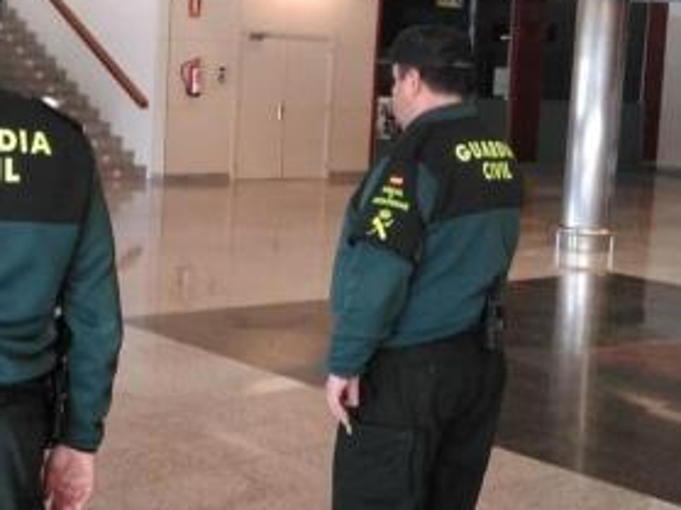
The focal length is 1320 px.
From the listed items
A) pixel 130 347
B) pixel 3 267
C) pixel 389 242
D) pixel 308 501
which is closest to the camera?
pixel 3 267

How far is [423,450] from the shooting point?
10.1ft

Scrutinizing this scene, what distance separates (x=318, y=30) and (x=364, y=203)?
1481cm

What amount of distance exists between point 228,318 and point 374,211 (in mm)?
5111

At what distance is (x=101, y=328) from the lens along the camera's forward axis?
237 centimetres

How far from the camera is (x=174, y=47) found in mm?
16110

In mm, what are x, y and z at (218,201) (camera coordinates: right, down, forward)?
(-1350, -593, 14544)

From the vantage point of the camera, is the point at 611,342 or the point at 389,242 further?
the point at 611,342

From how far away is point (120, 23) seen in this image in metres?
16.4

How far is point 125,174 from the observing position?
16287 mm

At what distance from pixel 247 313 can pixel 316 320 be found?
1.43 feet

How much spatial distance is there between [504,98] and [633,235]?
962cm

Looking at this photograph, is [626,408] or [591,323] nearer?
[626,408]

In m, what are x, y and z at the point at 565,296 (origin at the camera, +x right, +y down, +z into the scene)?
(1.57, 0.29, 9.39)

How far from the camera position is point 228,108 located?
1681 centimetres

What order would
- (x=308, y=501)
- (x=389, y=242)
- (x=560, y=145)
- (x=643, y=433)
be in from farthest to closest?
(x=560, y=145) → (x=643, y=433) → (x=308, y=501) → (x=389, y=242)

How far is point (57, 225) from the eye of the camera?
225cm

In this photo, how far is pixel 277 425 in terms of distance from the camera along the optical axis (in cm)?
571

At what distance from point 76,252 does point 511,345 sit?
18.1 feet

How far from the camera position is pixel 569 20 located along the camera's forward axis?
23758mm

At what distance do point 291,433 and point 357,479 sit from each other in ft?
8.25

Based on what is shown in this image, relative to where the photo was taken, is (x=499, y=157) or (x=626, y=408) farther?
(x=626, y=408)

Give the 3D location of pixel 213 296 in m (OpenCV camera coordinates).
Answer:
(-0.84, 0.27, 8.73)
